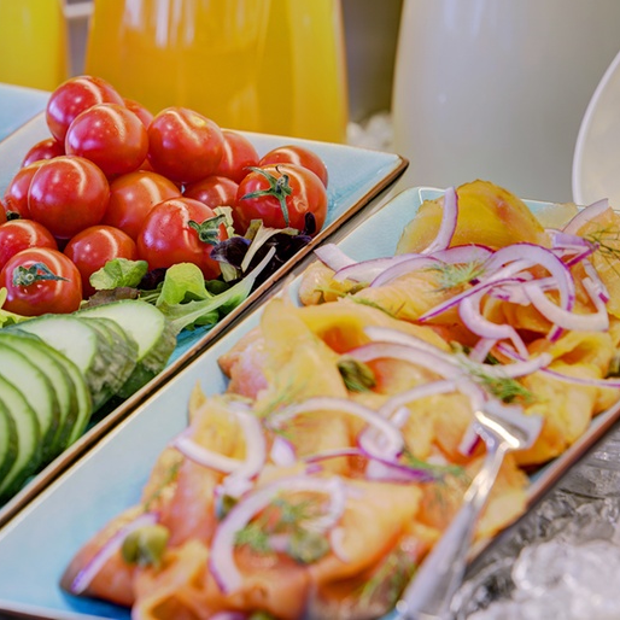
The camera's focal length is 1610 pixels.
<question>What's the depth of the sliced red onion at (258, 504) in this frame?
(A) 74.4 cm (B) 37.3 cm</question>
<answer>B</answer>
